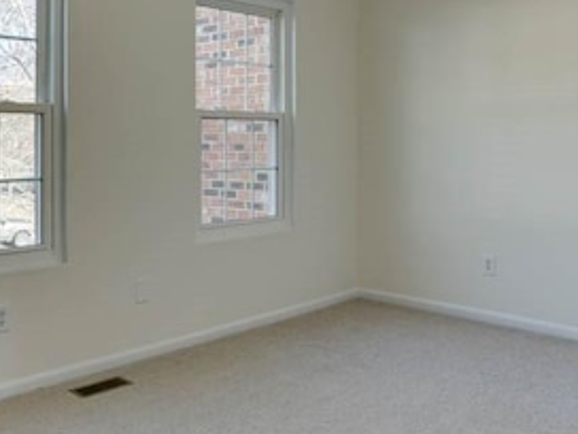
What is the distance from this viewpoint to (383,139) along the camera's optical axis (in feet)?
16.2

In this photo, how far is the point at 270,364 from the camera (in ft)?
11.9

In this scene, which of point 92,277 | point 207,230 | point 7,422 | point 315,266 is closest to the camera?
point 7,422

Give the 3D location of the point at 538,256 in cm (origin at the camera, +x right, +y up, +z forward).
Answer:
(147, -21, 438)

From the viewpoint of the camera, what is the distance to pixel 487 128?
4.49 metres

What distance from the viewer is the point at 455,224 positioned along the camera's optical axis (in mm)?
4673

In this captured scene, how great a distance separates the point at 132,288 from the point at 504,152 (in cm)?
247

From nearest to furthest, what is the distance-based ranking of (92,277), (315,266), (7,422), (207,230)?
(7,422)
(92,277)
(207,230)
(315,266)

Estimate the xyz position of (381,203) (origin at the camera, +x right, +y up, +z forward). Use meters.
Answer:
(0.64, 0.11, 5.00)

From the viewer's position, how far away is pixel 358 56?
5.00m

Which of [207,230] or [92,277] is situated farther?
[207,230]

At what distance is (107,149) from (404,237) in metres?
2.37

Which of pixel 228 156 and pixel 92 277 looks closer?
pixel 92 277

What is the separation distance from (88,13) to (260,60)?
57.4 inches

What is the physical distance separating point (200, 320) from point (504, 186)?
2.08 metres

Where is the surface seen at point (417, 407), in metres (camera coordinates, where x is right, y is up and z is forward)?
(0.54, -0.81, 3.16)

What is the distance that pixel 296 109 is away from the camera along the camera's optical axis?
177 inches

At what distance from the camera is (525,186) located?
14.4ft

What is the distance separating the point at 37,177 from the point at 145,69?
0.83m

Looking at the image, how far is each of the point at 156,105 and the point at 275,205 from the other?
126 cm

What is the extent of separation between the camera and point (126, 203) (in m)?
3.46

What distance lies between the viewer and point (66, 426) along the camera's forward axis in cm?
275
